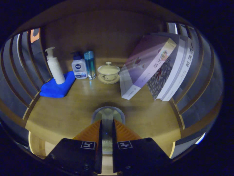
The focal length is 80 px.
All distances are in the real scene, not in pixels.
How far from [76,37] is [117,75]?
9.50 inches

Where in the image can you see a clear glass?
(108, 115)

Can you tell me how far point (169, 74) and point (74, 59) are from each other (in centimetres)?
33.2

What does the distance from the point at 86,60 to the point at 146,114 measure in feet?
0.96

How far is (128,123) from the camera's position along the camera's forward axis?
0.19 meters

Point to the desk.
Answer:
(66, 112)

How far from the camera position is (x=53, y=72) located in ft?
0.76

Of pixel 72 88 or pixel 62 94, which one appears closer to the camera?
pixel 62 94

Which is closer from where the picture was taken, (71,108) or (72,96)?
(71,108)

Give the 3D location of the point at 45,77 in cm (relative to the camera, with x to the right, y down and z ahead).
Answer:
(-33.5, -5.7, 25.1)

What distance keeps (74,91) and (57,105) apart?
89 millimetres

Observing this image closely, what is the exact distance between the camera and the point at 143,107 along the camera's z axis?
229 mm

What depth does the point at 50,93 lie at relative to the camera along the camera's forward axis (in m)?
0.22

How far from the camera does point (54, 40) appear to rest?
186mm

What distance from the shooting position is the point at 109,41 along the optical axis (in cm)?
24.5

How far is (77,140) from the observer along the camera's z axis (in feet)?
0.19

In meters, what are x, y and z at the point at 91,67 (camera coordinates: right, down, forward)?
(-0.099, -0.092, 0.289)

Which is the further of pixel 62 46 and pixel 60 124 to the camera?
pixel 62 46

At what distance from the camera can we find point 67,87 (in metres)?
0.26
